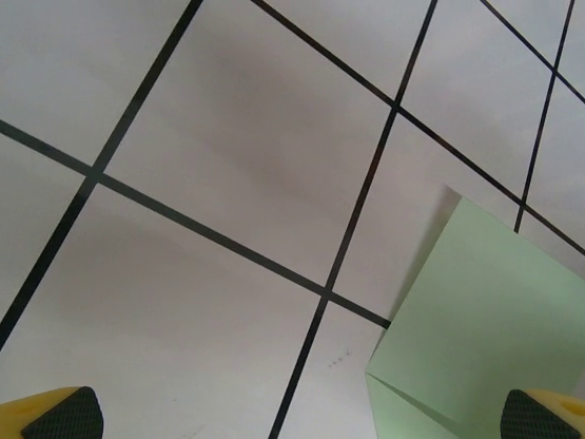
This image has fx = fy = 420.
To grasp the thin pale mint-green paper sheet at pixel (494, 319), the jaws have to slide right.
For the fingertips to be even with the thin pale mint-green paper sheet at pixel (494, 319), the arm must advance 11.5 centimeters.
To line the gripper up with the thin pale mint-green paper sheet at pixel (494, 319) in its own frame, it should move 10.4 centimeters to the right and 5.6 centimeters down.
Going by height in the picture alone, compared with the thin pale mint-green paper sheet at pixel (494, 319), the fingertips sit lower.
